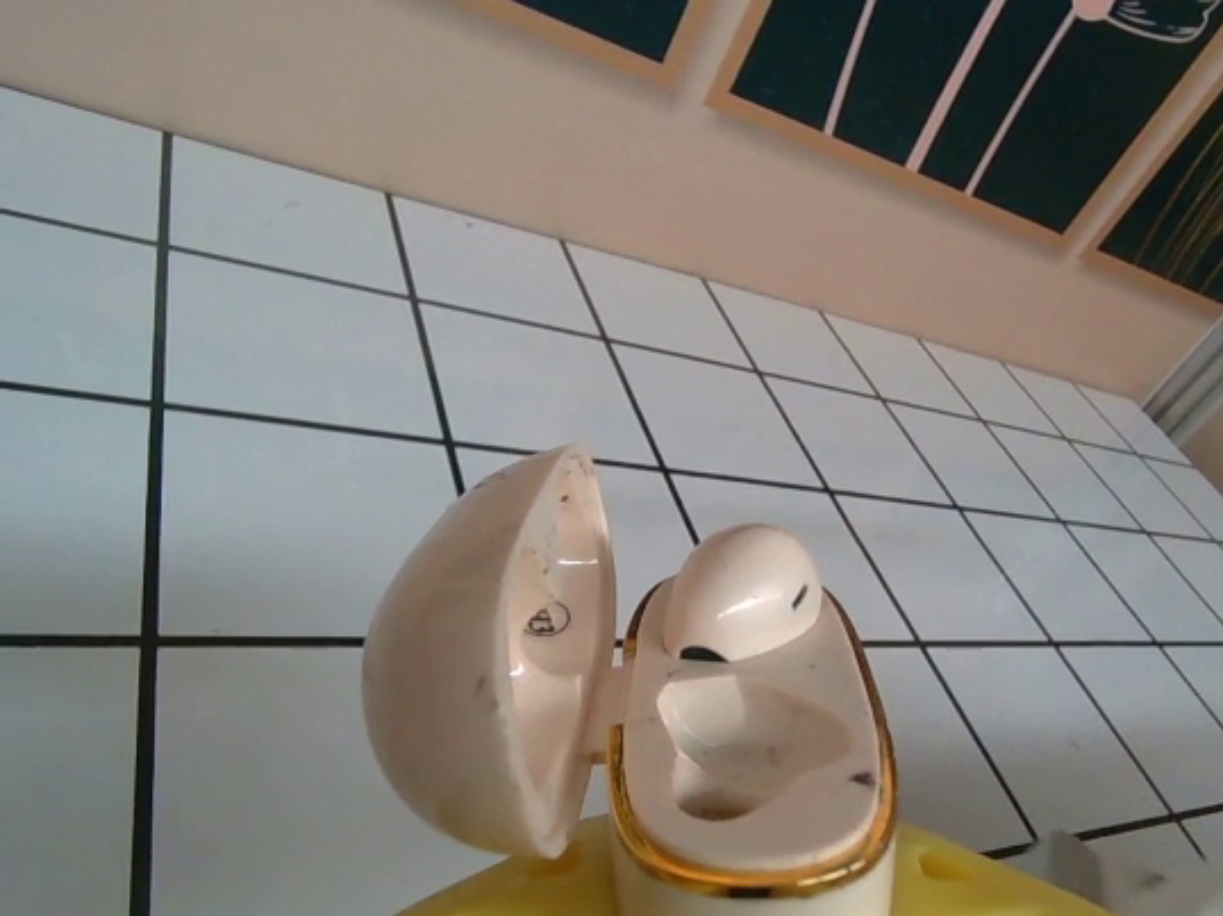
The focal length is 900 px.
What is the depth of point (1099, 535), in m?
0.595
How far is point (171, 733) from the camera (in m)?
0.228
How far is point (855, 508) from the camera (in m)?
0.471
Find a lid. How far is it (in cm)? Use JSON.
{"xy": [487, 648], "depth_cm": 5.9}
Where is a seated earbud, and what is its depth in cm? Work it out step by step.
Position in the image: (751, 589)
Opposite edges: (671, 593), (821, 593)
Size in pixels = 821 − 671 = 150 px
Physical size ≈ 1.5 cm
Distance from the camera = focal length × physical size ÷ size in pixels = 900 × 1.5 ÷ 150 = 9.0 cm
